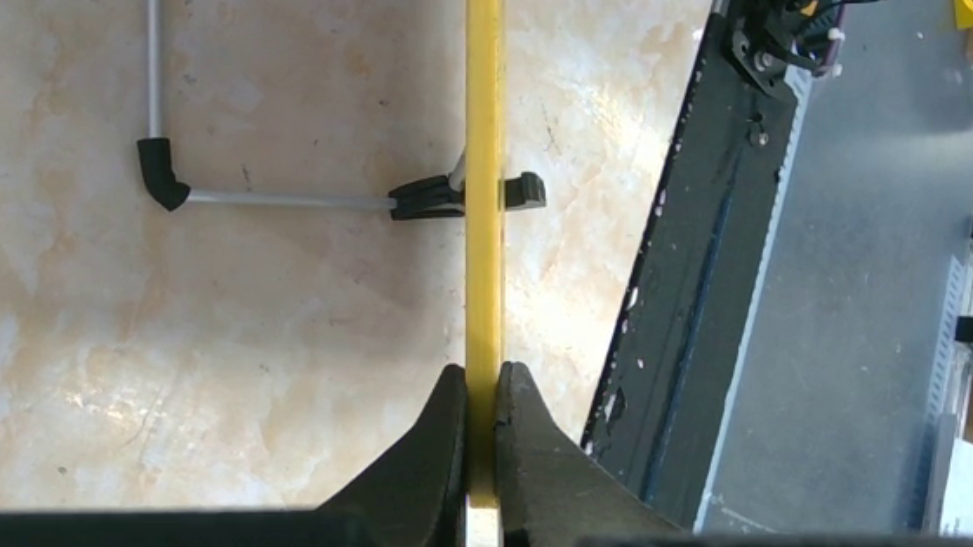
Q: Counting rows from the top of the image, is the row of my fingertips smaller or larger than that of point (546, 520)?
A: smaller
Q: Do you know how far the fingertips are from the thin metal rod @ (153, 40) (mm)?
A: 195
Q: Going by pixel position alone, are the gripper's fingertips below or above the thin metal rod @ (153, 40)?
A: below
